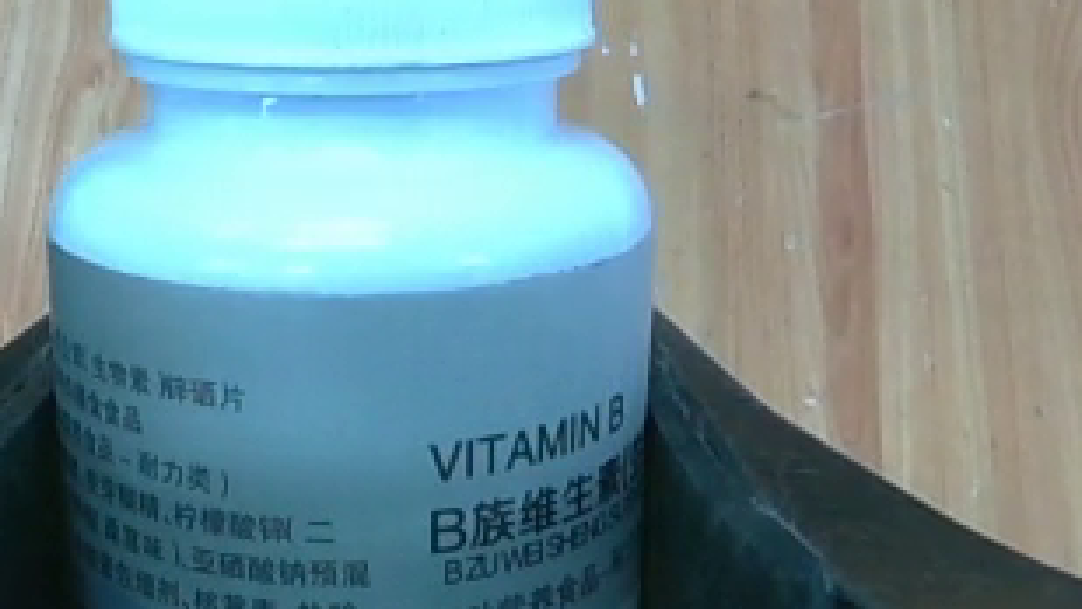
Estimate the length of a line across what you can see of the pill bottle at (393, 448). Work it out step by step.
Physical size ≈ 4.5 cm
Endpoints: (64, 448), (642, 448)
Size in the image = 642 - 64 = 578 px
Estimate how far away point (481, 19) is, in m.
0.10
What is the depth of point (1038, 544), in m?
0.33
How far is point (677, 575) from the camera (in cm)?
10.2
